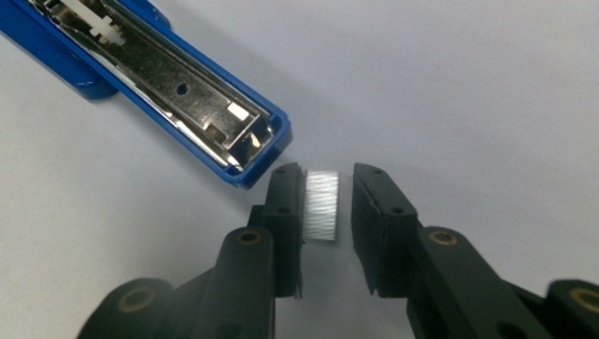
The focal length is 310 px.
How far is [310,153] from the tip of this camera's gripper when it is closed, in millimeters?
16

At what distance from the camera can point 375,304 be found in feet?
0.344

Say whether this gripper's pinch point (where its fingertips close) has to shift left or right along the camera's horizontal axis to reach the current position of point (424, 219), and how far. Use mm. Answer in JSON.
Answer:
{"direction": "right", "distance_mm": 37}

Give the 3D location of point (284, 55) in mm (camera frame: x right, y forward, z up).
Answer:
(-6, 132, 49)

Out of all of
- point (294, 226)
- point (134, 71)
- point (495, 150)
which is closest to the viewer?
point (294, 226)

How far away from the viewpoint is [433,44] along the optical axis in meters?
0.128

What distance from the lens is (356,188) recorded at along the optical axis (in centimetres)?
8.8

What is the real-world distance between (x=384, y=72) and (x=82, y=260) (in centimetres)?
14.0

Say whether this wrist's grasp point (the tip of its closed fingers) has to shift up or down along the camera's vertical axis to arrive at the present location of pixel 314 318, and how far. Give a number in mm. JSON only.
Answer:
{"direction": "down", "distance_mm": 45}

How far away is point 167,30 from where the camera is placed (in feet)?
0.323

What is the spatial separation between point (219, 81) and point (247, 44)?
54 mm

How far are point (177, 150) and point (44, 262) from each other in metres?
0.065

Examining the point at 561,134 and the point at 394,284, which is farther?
the point at 561,134

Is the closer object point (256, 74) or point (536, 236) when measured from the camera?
point (536, 236)

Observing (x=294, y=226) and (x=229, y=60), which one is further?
(x=229, y=60)

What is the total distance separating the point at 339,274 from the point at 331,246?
0.010 meters

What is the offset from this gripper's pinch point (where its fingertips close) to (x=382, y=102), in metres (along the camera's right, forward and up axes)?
(0.024, 0.011, 0.033)

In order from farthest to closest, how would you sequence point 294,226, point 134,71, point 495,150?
1. point 495,150
2. point 134,71
3. point 294,226

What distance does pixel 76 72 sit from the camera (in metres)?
0.124

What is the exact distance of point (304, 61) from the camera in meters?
0.130

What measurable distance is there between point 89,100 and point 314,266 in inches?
4.66

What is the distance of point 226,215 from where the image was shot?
11.6 cm

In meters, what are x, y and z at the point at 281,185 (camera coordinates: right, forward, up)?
(-0.005, 0.084, -0.005)

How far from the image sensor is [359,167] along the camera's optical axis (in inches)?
3.68

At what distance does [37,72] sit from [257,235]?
0.466ft

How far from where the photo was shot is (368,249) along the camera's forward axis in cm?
8.0

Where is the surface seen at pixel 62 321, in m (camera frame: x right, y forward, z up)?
(-0.086, 0.111, -0.056)
